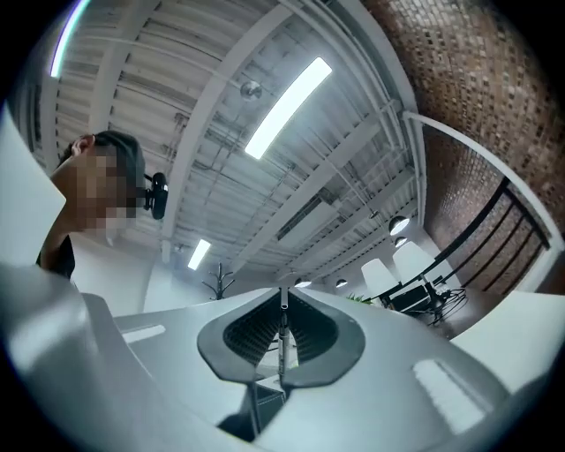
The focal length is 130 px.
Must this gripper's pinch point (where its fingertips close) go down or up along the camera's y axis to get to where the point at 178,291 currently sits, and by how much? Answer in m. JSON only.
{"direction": "down", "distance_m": 1.718}

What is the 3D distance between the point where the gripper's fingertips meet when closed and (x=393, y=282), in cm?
71.1

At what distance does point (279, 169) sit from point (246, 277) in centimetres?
361.2

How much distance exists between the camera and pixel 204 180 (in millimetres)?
1934

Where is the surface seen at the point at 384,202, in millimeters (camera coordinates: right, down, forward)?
(2592, -550, 2946)

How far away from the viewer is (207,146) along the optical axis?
157.8cm

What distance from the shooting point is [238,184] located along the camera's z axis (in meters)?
2.161

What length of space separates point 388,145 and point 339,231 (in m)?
2.510

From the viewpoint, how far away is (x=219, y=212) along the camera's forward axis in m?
2.494

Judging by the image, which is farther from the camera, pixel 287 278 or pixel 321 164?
pixel 287 278

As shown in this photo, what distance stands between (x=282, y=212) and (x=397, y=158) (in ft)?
8.918

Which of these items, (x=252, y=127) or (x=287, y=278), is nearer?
(x=252, y=127)

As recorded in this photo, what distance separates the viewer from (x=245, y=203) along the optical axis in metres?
2.493

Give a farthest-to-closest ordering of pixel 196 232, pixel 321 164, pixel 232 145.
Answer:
pixel 196 232 > pixel 321 164 > pixel 232 145

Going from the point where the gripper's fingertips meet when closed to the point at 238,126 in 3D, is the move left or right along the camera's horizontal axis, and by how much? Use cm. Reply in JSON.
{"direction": "left", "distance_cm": 59.2}

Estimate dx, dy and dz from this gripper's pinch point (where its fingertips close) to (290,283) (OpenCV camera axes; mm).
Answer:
(240, 2239, 4733)

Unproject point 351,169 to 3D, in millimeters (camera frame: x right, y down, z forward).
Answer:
(1367, -1106, 2409)

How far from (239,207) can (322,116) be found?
6.888 feet

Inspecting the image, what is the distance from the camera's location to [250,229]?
10.083ft

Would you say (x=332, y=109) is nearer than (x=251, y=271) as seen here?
Yes

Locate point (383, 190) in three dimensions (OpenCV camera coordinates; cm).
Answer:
(262.2, -88.7, 298.1)

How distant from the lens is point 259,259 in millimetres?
4106

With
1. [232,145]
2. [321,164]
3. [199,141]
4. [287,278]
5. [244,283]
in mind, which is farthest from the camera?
[287,278]

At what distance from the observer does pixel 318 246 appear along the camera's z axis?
408.6 cm

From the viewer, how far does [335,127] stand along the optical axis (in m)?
1.748

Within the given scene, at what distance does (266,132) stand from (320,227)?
253.9 cm

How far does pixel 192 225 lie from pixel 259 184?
67.60 inches
